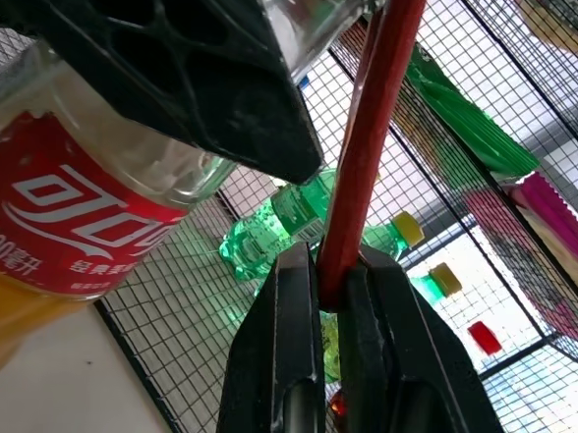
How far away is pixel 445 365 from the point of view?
62 mm

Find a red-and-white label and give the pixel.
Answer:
(66,220)

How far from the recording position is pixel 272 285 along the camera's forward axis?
0.08 metres

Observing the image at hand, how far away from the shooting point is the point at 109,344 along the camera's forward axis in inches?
7.70

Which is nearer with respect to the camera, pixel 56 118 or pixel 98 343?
pixel 56 118

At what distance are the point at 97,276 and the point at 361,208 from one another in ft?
0.24

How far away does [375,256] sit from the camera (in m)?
0.09

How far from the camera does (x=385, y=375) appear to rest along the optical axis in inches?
2.45

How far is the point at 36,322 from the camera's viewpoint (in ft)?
0.37

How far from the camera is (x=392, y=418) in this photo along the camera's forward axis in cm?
6.1

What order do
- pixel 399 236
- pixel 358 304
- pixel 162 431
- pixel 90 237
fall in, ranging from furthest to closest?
pixel 399 236, pixel 162 431, pixel 90 237, pixel 358 304

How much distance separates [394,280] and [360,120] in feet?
0.11

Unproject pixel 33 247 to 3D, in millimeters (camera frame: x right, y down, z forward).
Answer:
(-61, 8, 92)

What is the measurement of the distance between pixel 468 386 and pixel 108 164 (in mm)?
81

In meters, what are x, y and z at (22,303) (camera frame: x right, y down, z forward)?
(-0.071, 0.023, 0.102)

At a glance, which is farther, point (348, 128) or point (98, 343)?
point (98, 343)

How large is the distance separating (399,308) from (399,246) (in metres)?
0.30

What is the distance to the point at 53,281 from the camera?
98mm
